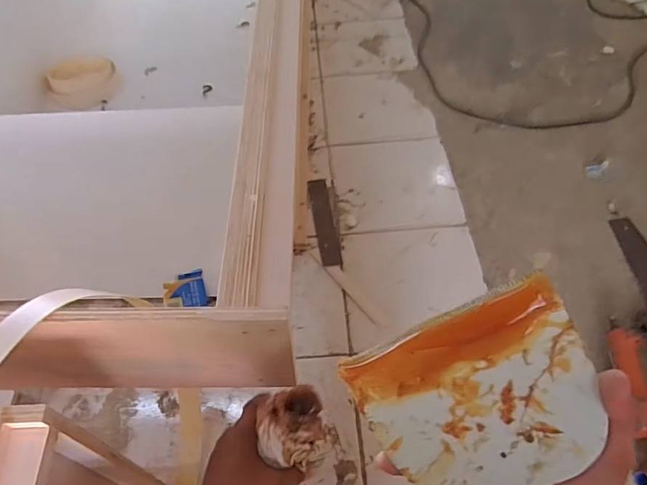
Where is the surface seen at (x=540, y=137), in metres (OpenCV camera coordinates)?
(0.583, -0.278, 1.350)

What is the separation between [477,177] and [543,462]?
1.035 m

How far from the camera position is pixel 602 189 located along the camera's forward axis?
1.205 metres

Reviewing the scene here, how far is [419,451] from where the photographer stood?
1.048ft

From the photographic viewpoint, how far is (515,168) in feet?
4.163

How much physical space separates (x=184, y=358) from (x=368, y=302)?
479mm

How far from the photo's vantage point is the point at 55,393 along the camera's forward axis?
0.911 meters

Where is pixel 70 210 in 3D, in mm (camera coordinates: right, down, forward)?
(-621, -75, 1166)

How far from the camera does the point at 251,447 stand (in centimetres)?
48.2

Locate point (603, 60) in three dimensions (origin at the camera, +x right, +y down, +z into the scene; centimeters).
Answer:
(84.9, -54.8, 155.3)

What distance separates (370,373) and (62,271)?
3.417 ft

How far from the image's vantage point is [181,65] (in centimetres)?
156.2

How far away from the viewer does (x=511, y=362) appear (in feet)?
0.976

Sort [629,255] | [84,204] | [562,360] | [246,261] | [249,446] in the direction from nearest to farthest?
1. [562,360]
2. [249,446]
3. [246,261]
4. [629,255]
5. [84,204]

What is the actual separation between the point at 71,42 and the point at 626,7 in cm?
184.7

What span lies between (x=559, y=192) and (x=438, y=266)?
1.300ft

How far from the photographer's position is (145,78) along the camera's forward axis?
1514mm

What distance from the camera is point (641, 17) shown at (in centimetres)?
170.9

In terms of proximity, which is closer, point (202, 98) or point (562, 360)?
point (562, 360)

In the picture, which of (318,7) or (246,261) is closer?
(246,261)

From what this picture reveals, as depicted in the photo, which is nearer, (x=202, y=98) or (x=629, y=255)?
(x=629, y=255)

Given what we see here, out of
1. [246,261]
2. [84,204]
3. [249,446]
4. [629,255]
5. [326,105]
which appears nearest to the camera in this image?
[249,446]

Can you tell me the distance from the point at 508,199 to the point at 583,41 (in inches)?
30.87
